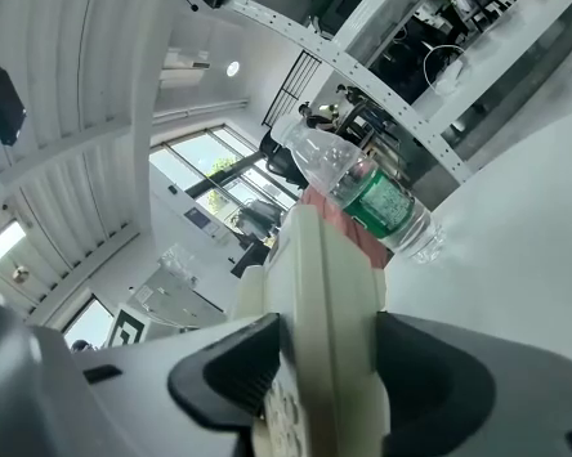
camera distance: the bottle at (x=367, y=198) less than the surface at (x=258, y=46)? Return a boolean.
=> true
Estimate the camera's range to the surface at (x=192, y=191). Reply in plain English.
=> The camera is 439 centimetres from the surface at (x=192, y=191).
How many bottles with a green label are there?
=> There is one bottle with a green label.
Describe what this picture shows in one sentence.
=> A tilted view from a gripper shows a pale object between dark gripper fingers, with a clear bottle with a green label standing on a white surface and a bright room with shelving and windows behind.
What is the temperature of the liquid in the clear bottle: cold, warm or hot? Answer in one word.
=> Unknown
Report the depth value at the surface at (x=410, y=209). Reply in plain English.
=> The depth is 17 centimetres.
